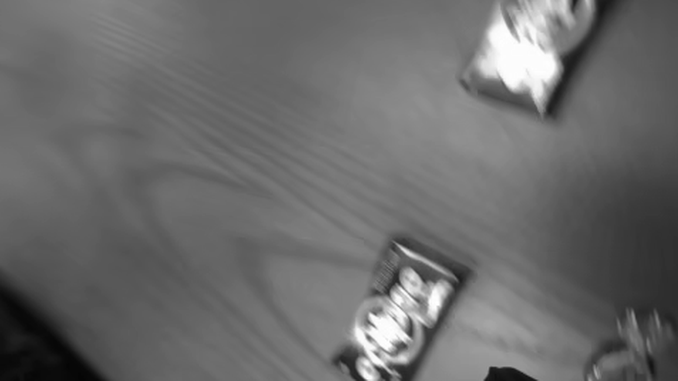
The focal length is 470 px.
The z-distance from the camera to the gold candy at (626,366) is 18.4 cm.
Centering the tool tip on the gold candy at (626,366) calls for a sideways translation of 14.1 cm right.
